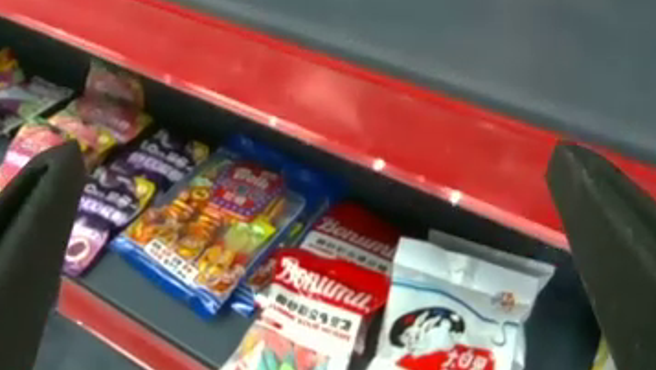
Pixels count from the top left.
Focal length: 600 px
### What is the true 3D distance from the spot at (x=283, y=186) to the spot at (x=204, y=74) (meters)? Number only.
0.455

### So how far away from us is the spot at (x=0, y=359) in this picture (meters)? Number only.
0.085

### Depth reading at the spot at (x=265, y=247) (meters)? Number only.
0.697

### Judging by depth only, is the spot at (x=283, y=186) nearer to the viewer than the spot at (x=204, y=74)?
Nope.

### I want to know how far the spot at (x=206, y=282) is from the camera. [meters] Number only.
0.658

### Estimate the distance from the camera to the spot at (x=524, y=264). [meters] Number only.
0.672

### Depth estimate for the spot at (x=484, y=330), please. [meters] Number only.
0.615

